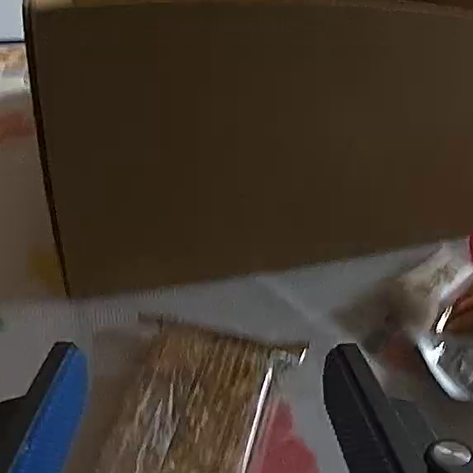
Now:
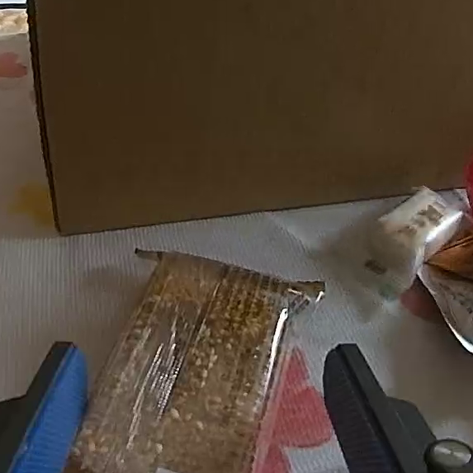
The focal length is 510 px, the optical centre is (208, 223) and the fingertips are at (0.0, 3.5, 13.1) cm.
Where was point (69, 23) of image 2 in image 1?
[75, 122]
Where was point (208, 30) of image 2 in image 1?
[201, 125]
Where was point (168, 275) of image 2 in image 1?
[167, 342]
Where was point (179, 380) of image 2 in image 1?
[176, 435]
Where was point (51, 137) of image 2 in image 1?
[60, 217]
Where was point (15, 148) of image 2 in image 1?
[26, 212]
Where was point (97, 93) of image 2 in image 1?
[100, 183]
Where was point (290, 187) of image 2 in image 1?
[282, 251]
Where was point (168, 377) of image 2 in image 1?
[167, 433]
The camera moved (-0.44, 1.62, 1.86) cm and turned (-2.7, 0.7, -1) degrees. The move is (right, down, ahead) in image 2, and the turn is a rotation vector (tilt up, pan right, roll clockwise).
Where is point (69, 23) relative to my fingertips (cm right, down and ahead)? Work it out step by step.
Same point in image 1: (75, 122)
Lens distortion: too large to triangulate
Estimated depth ≈ 12.9 cm
Right of the camera ≈ -3.8 cm
Down from the camera ≈ -5.5 cm
Offset = (right, down, depth) - fingertips = (-3.8, -5.5, 12.9) - (0.0, 3.5, 13.1) = (-3.8, -9.0, -0.2) cm
Would closing now pinch that exact spot? no
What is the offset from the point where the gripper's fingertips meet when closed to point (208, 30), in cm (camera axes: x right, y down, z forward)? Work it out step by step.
Same point in image 1: (201, 125)
Lens distortion: too large to triangulate
Estimated depth ≈ 14.1 cm
Right of the camera ≈ 0.0 cm
Down from the camera ≈ -5.6 cm
Offset = (right, down, depth) - fingertips = (0.0, -5.6, 14.1) - (0.0, 3.5, 13.1) = (0.0, -9.1, 1.0) cm
Would closing now pinch that exact spot? no
